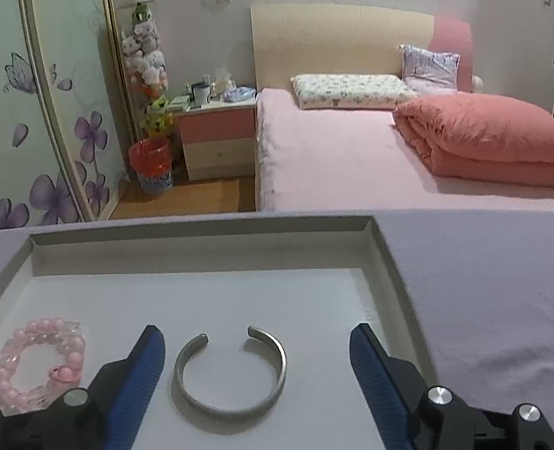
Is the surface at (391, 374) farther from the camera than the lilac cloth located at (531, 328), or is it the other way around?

The lilac cloth located at (531, 328), by depth.

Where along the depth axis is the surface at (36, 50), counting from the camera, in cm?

100.3 cm, roughly.

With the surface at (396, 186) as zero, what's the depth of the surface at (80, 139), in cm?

45.1 cm behind.

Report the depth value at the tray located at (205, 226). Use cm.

27.1 cm or so.

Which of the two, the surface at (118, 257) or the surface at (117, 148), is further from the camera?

The surface at (117, 148) sits farther back.

